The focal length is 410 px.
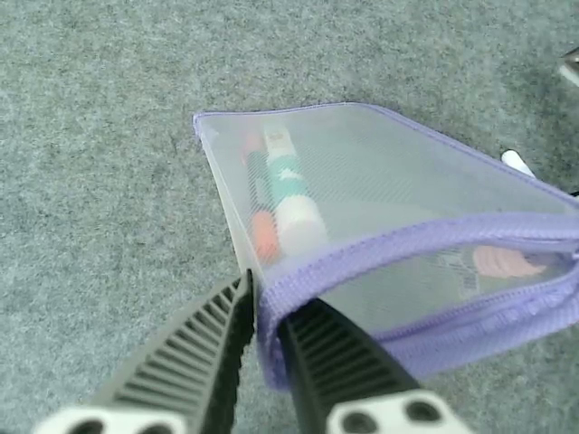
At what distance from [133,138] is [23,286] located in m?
0.119

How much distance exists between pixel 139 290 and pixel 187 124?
120 mm

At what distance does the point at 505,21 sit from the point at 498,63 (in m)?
0.039

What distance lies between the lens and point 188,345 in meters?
0.098

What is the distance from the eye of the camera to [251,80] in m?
0.301

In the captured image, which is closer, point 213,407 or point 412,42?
point 213,407

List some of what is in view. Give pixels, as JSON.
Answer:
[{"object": "green-and-white pen", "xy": [291, 193]}, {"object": "orange pen", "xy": [263, 237]}]

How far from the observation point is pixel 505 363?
0.948 feet

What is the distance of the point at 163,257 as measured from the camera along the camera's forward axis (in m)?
0.276

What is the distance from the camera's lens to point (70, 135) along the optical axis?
0.281m

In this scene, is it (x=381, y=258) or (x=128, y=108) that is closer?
(x=381, y=258)

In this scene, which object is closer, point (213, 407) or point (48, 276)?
point (213, 407)

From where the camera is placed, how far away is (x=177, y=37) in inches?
11.81

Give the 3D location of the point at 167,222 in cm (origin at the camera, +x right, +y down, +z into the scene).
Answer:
(-8.2, 0.4, 28.0)

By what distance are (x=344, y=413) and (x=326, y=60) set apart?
0.922 feet

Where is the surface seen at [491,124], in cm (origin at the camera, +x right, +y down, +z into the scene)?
(15.6, -7.1, 31.5)

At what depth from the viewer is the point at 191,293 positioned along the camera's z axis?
27.4cm

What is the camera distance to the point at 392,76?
1.026ft
